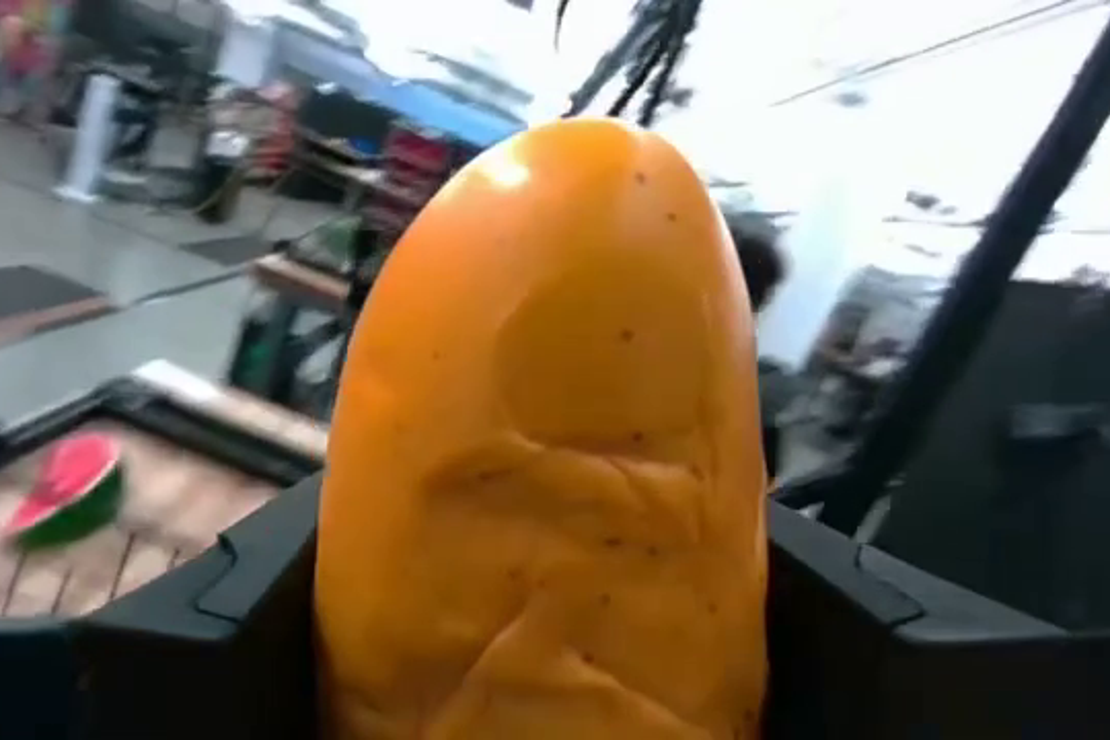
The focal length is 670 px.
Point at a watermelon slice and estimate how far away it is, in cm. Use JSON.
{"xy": [66, 510], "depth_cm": 49.6}
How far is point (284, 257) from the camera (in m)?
1.819
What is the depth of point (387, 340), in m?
0.076
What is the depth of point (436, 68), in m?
5.161
